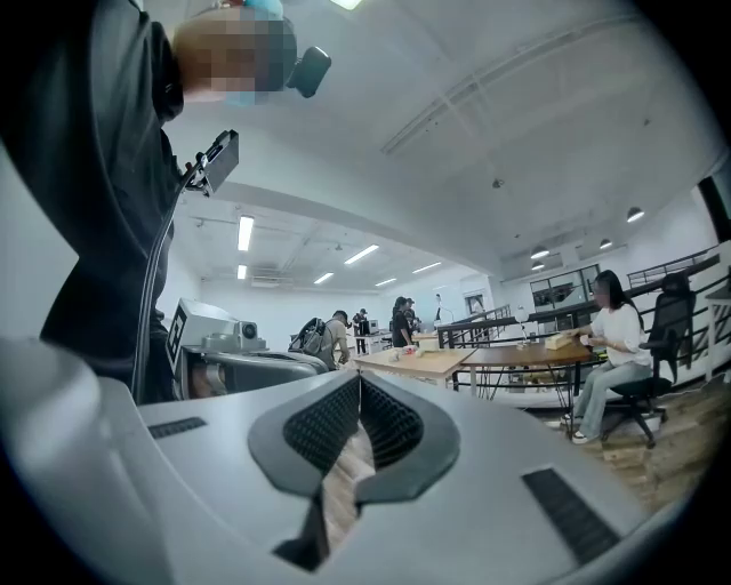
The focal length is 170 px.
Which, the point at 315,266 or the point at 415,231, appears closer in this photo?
the point at 415,231

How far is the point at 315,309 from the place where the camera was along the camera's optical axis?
6836mm

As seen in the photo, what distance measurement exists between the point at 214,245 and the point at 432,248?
487.8cm

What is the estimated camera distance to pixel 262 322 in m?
5.707

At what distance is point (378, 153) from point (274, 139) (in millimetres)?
1427

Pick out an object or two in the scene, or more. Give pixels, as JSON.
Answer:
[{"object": "box", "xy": [559, 339]}]

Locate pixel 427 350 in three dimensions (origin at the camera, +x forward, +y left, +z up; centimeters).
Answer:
(194.0, -79.3, -74.2)

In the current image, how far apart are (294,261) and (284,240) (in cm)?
140.6

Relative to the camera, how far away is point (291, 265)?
5.828 m

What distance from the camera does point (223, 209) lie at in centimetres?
243.2

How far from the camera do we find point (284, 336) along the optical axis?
19.625ft

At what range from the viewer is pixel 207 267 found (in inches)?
173.37

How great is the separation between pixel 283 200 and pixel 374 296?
6826mm

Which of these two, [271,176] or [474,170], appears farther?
[474,170]

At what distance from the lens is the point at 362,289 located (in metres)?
7.491

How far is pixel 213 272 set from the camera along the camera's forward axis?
15.806 ft

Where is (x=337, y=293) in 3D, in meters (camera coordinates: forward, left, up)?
(7.438, 1.069, -0.184)

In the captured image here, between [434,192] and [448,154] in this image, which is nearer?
[448,154]
